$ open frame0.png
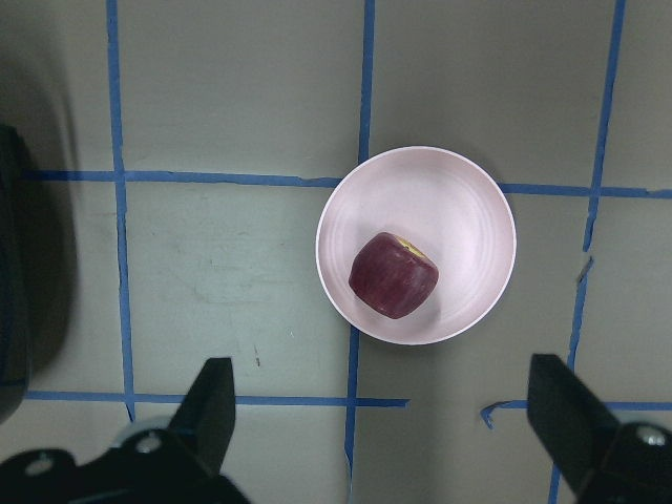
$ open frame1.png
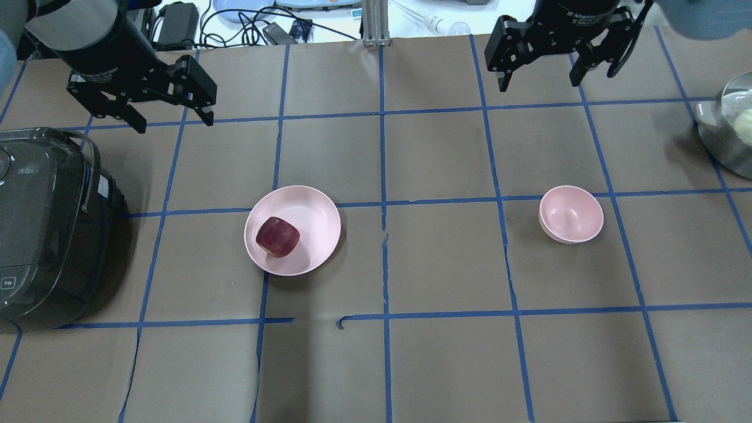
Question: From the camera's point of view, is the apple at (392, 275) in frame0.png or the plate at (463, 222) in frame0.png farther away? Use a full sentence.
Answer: In terms of distance to the camera, between the plate at (463, 222) in frame0.png and the apple at (392, 275) in frame0.png the larger belongs to the plate.

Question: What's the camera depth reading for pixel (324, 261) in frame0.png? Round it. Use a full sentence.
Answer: The range from the camera to pixel (324, 261) in frame0.png is 49 centimetres.

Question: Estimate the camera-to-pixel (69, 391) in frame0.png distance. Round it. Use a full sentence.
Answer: The range from the camera to pixel (69, 391) in frame0.png is 52 centimetres.

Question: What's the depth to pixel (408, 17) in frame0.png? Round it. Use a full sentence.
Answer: The camera sees pixel (408, 17) in frame0.png at a depth of 46 centimetres.

